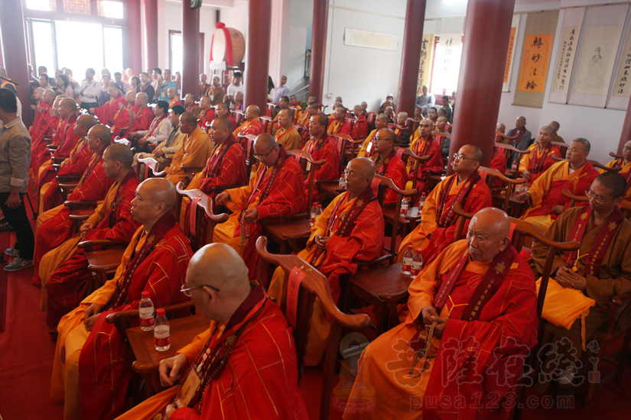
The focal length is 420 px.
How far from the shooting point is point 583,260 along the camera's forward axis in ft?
8.93

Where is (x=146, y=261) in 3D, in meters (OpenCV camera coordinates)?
(-0.88, 0.27, 2.19)

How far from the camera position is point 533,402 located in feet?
8.39

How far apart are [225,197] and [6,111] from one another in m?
2.04

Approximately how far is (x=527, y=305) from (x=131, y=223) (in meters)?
2.47

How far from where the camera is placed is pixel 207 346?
1.64 m

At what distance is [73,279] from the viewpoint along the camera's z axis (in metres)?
2.93

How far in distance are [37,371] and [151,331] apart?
1260mm

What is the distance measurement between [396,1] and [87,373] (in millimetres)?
15395

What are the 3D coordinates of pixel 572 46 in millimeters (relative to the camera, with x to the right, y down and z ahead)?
(5164, -3281, 8477)

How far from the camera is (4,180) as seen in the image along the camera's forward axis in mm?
3783

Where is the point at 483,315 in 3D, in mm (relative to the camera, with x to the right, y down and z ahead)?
(814, 509, 2041)

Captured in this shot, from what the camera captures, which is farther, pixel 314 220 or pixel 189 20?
pixel 189 20

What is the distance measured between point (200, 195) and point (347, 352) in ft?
4.68

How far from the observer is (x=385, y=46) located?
1498 centimetres

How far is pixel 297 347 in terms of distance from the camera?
1.64m

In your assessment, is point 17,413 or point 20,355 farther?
point 20,355

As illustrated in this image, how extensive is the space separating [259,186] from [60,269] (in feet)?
5.68

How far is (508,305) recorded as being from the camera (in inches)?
79.5

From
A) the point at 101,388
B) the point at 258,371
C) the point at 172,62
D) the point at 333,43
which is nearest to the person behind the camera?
the point at 258,371

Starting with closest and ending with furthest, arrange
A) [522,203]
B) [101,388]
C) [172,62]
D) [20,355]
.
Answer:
[101,388] < [20,355] < [522,203] < [172,62]

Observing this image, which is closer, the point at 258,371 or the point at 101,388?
the point at 258,371

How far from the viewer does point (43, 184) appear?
511 centimetres
